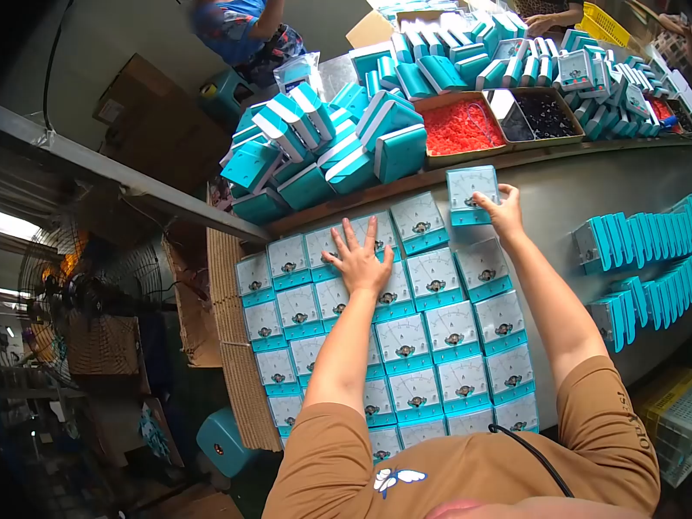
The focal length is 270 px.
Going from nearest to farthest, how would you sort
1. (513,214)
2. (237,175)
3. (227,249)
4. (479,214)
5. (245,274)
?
(513,214), (479,214), (237,175), (245,274), (227,249)

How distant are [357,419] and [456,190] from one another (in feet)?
1.431

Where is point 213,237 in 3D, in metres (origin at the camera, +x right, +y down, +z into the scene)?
(-0.405, -0.069, 0.740)

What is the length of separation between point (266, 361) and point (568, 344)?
614mm

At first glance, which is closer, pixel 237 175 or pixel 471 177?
pixel 471 177

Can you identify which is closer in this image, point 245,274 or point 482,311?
point 482,311

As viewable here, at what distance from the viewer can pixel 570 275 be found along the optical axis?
48.2 centimetres

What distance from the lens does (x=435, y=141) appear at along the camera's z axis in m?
0.556

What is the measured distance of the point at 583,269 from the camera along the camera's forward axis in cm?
45.4

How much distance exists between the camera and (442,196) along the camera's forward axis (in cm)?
57.6

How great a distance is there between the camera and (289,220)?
627 millimetres

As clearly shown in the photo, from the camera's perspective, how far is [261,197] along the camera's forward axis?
575 mm

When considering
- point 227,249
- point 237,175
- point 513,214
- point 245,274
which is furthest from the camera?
point 227,249

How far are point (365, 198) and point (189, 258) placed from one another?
1.757 metres

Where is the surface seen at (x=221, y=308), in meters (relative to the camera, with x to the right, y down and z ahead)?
(-0.356, 0.137, 0.690)

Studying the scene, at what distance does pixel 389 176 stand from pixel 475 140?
0.748 ft

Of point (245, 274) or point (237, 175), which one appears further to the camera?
point (245, 274)

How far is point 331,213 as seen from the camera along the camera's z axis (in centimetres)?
60.3

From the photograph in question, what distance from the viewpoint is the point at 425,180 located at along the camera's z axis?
22.36 inches

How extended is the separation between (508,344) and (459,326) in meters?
0.116

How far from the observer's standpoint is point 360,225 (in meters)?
0.579

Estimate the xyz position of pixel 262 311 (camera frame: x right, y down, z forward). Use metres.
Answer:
(-0.203, 0.124, 0.613)

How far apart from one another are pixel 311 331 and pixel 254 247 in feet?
0.938
